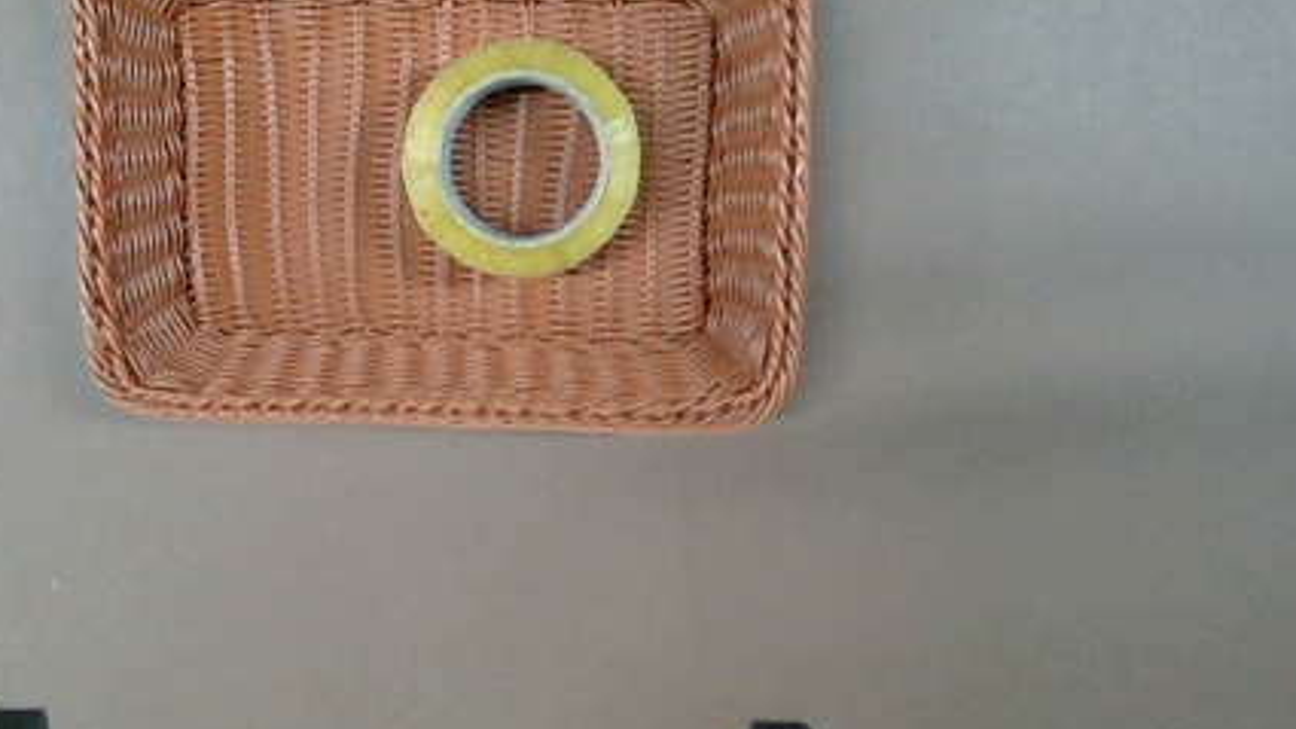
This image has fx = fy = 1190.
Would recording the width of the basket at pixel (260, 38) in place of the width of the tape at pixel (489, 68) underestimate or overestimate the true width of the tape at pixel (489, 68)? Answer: Overestimate
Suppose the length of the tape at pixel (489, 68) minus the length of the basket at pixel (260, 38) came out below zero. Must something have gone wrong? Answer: No
